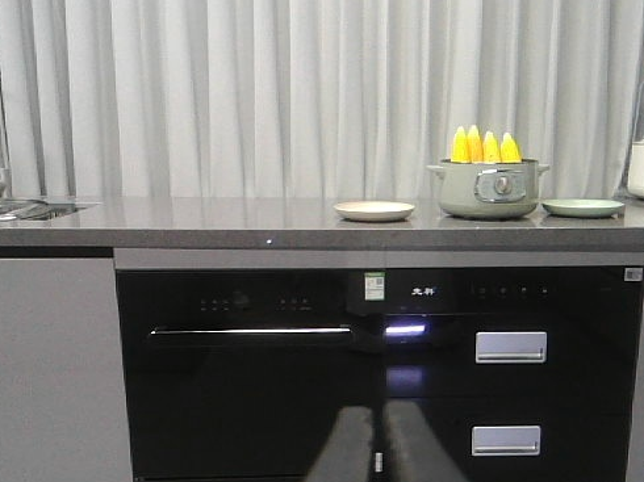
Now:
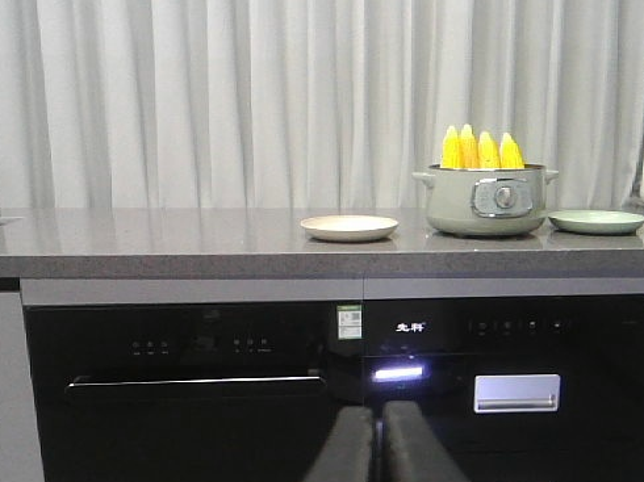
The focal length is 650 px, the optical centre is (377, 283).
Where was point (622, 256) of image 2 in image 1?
[598, 234]
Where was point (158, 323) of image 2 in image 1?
[221, 285]
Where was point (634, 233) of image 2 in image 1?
[611, 216]
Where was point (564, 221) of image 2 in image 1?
[554, 206]
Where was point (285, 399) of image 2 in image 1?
[321, 349]
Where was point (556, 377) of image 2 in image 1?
[544, 334]
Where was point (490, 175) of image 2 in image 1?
[492, 167]
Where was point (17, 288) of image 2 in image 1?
[111, 255]
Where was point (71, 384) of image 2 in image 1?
[152, 332]
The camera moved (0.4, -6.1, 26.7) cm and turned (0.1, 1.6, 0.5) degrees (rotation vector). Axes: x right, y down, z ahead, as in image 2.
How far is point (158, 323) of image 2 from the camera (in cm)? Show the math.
Match in image 1: (221, 285)
Lens distortion: small
Corrected for the turn = (221, 285) rotated by (-0.1, -1.6, -0.5) degrees = (202, 288)
Parallax in x = 202 - 158 = 44 px
Pixels from centre = 202 - 377 = -175 px
Depth = (focal length * move right - pixels from centre * move ahead) / parallax = (650 * 0.4 - (-175) * 26.7) / 44 = (260 - (-4672.5)) / 44 = 4932.5 / 44 = 112.1 cm
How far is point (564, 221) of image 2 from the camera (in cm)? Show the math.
Match in image 1: (554, 206)
Lens distortion: small
Corrected for the turn = (554, 206) rotated by (-0.1, -1.6, -0.5) degrees = (534, 206)
Parallax in x = 534 - 564 = -30 px
Pixels from centre = 534 - 377 = 157 px
Depth = (focal length * move right - pixels from centre * move ahead) / parallax = (650 * 0.4 - 157 * 26.7) / (-30) = (260 - 4191.9) / (-30) = -3931.9 / (-30) = 131.1 cm
